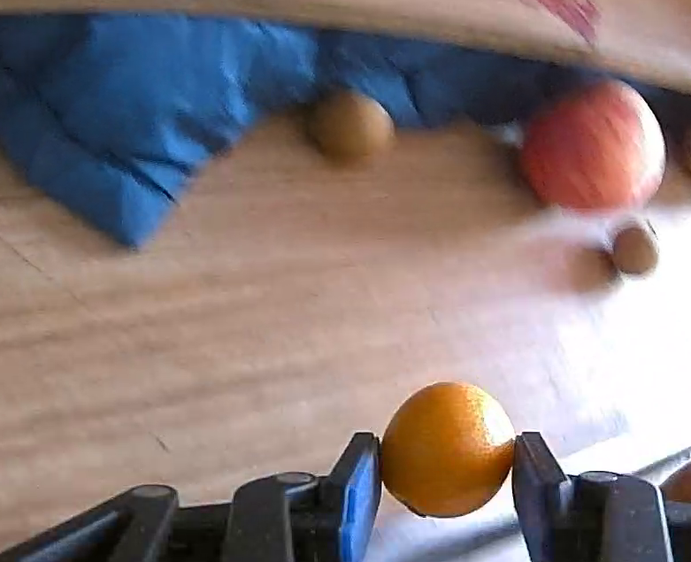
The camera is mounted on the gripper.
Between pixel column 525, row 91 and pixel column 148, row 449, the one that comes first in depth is pixel column 148, row 449.
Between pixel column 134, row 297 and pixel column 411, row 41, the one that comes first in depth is pixel column 134, row 297.
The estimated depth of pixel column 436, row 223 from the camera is 265 mm.
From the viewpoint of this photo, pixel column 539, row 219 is 292 mm away.
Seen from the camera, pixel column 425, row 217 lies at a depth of 264 mm.
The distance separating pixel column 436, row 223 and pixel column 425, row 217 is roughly 6 mm.
